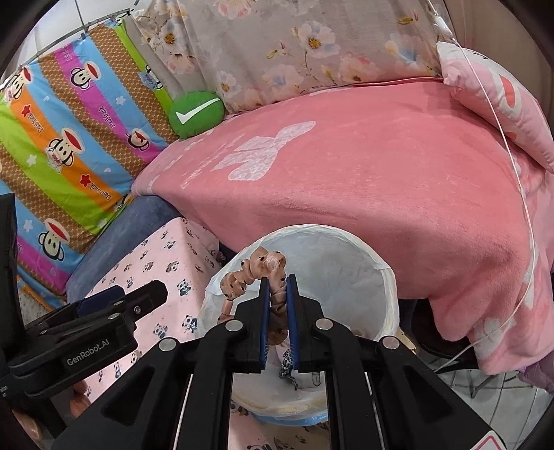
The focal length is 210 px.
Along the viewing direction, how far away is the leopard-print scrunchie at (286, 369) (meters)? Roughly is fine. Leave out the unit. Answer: 0.34
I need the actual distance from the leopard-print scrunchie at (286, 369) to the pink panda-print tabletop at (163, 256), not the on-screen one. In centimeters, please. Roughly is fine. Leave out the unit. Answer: 35
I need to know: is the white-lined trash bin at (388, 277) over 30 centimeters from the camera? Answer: no
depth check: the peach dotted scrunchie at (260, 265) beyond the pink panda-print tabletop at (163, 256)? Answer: no
